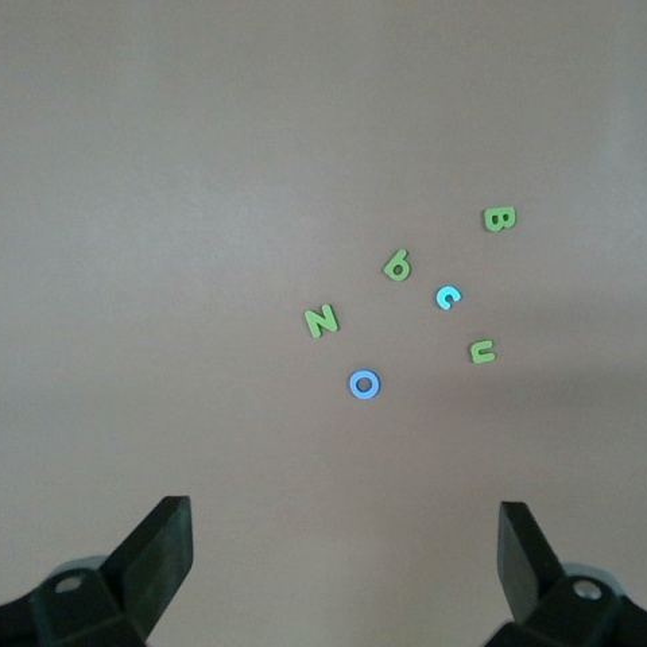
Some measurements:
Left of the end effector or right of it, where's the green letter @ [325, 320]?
left

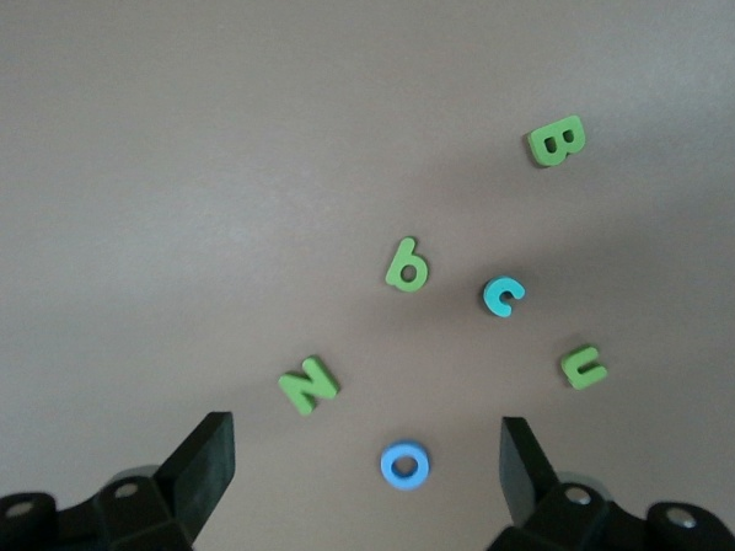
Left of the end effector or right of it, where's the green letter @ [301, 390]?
left

